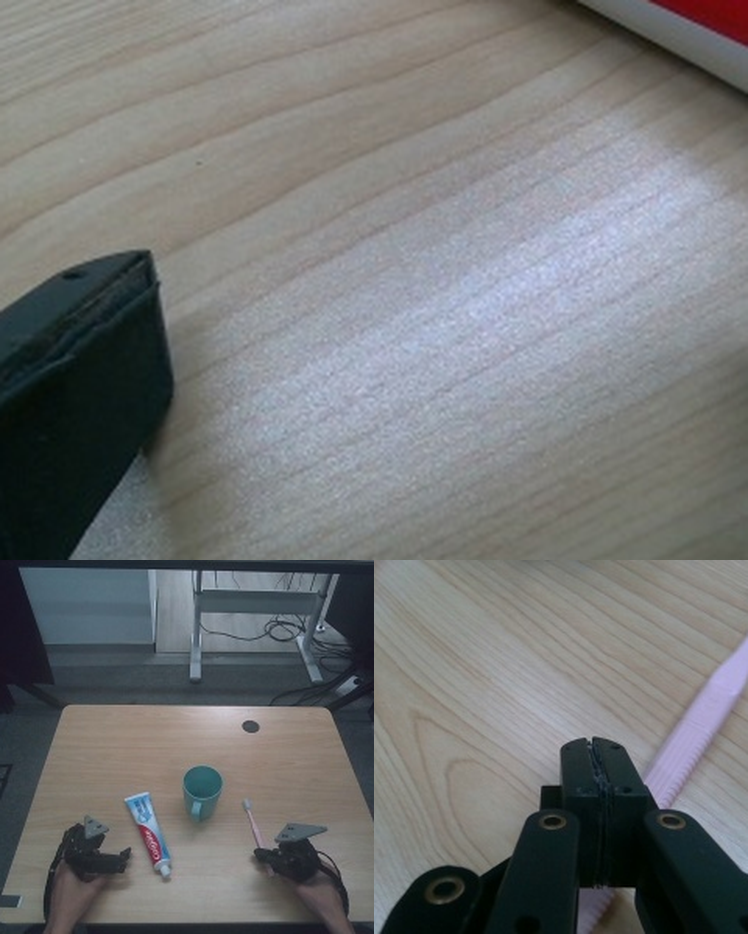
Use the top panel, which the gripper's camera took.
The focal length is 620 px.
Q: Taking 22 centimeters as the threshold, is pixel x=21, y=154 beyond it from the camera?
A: No.
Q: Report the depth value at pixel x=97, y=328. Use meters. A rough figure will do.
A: 0.07 meters.
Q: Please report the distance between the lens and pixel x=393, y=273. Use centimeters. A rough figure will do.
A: 11 centimeters.
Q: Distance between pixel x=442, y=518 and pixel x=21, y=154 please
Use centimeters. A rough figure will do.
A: 10 centimeters.
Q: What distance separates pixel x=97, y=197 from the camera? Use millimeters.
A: 115 millimeters.
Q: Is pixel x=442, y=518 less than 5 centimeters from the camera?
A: No.
